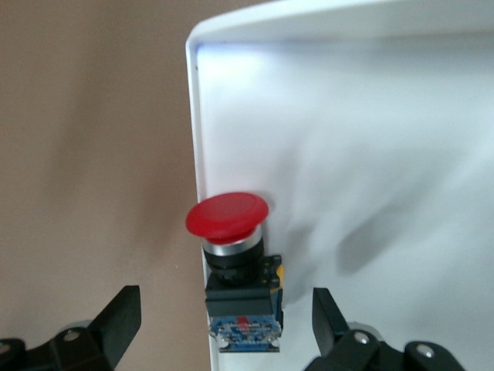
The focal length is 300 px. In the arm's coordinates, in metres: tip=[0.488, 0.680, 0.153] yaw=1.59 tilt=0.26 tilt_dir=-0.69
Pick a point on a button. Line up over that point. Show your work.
Button: at (231, 262)
Going straight down, the gripper lands at: (229, 295)
Error right in the image: about 0.003 m
Error up in the image: about 0.026 m
Image right, in the arm's axes = (cos(yaw), sin(yaw)) = (cos(1.59), sin(1.59)) = (-0.019, 1.000)
Image up, in the arm's axes = (-sin(yaw), cos(yaw)) = (-1.000, -0.019)
Move = error right * image right + error up * image up = 0.003 * (-0.019, 1.000) + 0.026 * (-1.000, -0.019) = (-0.026, 0.003) m
Target = tip + move = (0.488, 0.680) + (-0.026, 0.003) = (0.462, 0.683) m
Distance to move = sqrt((-0.026)^2 + 0.003^2) = 0.026 m
Lined up to begin with (within 0.02 m)? 0.026 >= 0.02, so no
